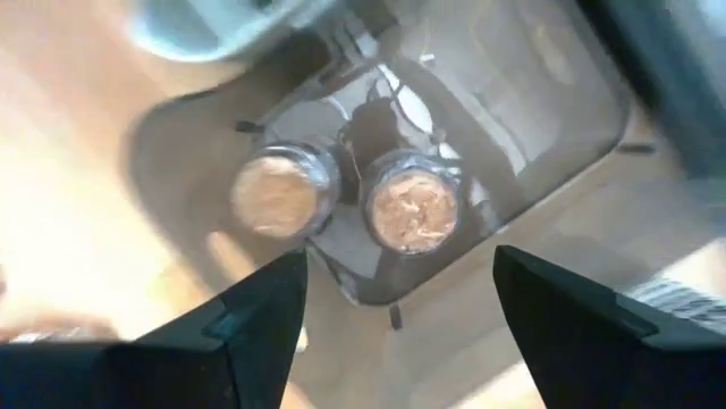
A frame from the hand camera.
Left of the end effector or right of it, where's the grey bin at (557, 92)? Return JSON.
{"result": "right"}
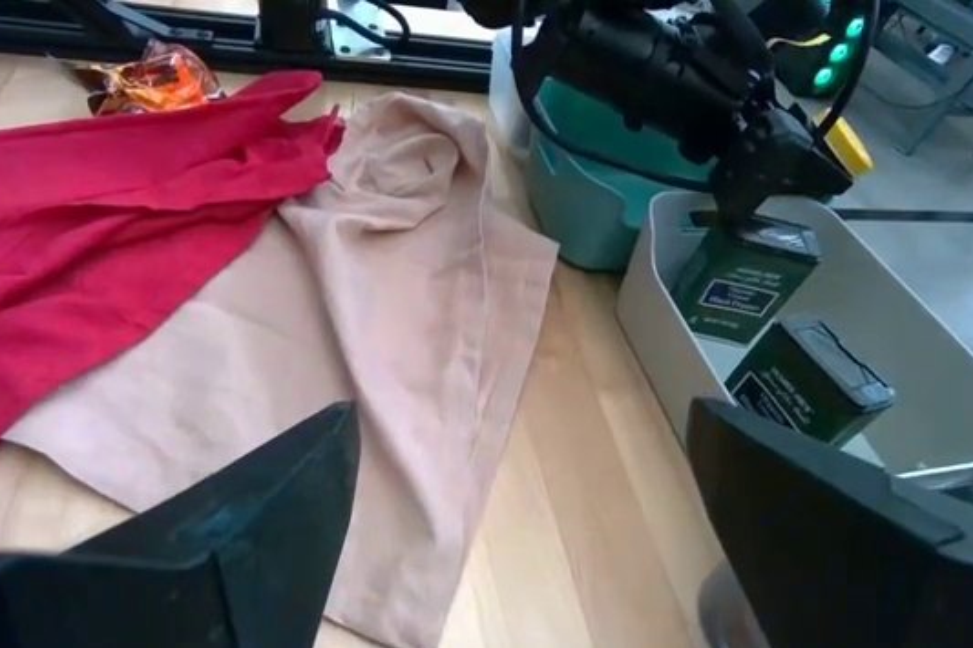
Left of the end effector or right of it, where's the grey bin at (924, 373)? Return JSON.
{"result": "right"}
